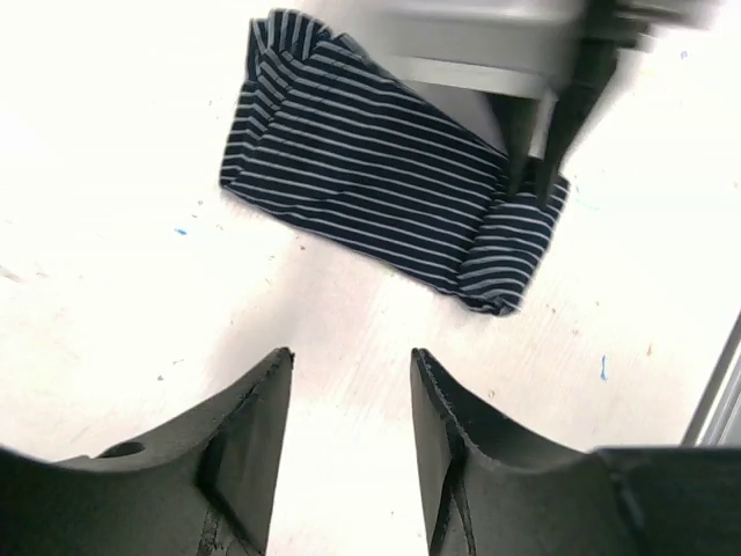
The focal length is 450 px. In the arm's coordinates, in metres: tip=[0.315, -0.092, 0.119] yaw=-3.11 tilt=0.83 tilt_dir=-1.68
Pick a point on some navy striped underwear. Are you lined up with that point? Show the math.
Navy striped underwear: pixel (338, 150)
Going straight down, the gripper lands at: (331, 320)
Error right in the picture ≈ 0.003 m
Error up in the picture ≈ 0.096 m
Picture right, in the arm's axes = (cos(yaw), sin(yaw)) = (cos(-3.11), sin(-3.11)) = (-1.000, -0.032)
Picture up, in the arm's axes = (-sin(yaw), cos(yaw)) = (0.032, -1.000)
Move = error right · picture right + error up · picture up = 0.003 · (-1.000, -0.032) + 0.096 · (0.032, -1.000) = (0.000, -0.096) m
Goal = tip + move = (0.315, -0.092) + (0.000, -0.096) = (0.315, -0.188) m
Distance to move = √(0.000² + (-0.096)²) = 0.096 m
Lined up (within 0.02 m)? 0.096 ≥ 0.02, so no
